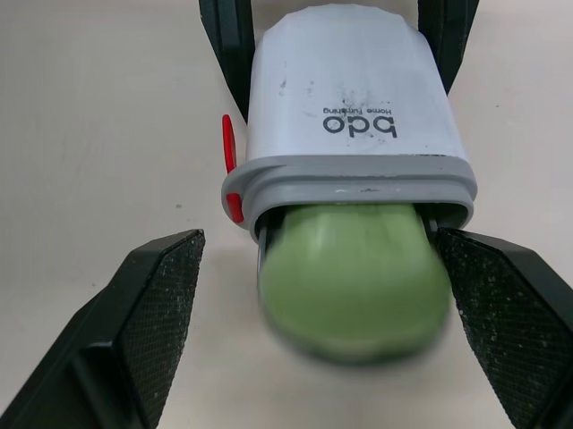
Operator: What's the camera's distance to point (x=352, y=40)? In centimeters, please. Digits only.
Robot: 11.2
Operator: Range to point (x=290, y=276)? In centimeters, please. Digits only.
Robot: 8.7
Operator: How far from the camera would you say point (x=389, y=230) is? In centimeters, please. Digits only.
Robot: 8.8
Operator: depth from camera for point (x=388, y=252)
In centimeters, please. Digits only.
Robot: 8.5
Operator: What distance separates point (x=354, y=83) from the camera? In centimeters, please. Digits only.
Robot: 10.4
